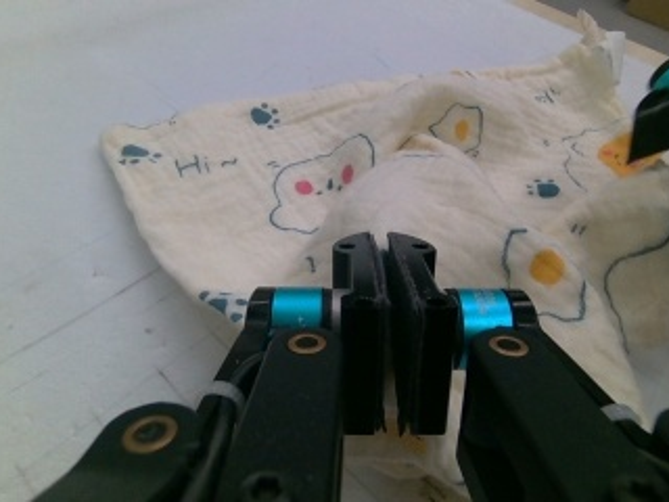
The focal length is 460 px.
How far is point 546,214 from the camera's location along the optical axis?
0.675 ft

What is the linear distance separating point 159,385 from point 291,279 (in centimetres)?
5.4

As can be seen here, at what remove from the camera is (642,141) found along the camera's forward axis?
0.15 m

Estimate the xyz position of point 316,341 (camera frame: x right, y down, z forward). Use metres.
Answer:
(-0.003, 0.014, 0.071)

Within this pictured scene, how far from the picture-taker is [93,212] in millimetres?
172

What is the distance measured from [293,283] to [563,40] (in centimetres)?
33.7

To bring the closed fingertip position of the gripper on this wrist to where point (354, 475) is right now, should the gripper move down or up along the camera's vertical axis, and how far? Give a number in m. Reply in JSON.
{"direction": "down", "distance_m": 0.050}

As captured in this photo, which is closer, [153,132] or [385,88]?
[153,132]

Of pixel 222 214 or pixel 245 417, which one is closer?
pixel 245 417

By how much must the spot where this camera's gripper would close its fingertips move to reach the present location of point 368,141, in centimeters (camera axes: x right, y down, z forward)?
(0.5, -5.5, 8.5)

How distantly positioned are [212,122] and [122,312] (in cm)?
11.1

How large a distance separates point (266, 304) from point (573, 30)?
1.373 feet

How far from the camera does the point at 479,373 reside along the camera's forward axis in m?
0.07

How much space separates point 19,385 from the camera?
0.416 ft

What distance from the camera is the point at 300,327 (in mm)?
79

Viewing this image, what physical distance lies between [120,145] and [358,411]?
0.17m

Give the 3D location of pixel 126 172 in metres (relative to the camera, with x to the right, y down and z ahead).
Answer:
(-0.087, -0.033, 0.188)

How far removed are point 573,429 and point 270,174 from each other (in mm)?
168

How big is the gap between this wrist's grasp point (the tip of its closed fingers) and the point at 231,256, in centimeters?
7.1

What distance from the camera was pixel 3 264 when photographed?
151 mm

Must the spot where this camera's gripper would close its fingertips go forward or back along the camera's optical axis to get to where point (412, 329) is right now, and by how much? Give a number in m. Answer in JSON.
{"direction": "back", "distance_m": 0.037}

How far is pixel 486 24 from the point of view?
36.0 centimetres

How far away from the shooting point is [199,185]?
19.0 centimetres

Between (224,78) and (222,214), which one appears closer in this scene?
(222,214)

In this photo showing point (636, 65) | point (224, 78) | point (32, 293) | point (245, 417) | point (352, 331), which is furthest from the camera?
point (636, 65)

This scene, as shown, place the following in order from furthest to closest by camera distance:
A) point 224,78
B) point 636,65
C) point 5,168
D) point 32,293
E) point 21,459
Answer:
point 636,65, point 224,78, point 5,168, point 32,293, point 21,459

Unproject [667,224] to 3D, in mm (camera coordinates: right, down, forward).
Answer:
(114, -9, 154)
